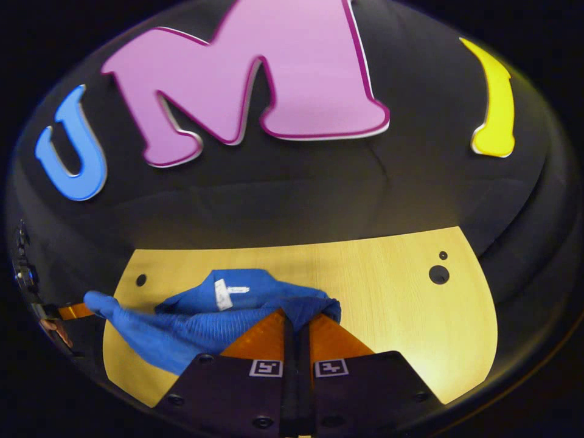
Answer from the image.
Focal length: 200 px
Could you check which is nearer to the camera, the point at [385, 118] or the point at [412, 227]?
That's the point at [385, 118].
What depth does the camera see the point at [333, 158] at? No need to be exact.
The depth is 27 cm.
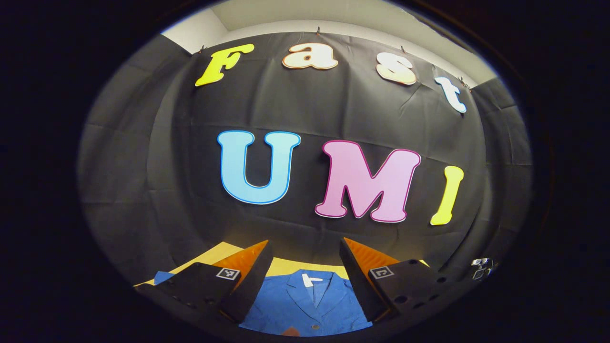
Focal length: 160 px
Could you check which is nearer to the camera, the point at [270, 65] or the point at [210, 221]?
That's the point at [270, 65].
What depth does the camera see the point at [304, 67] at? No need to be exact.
The depth is 47 cm.
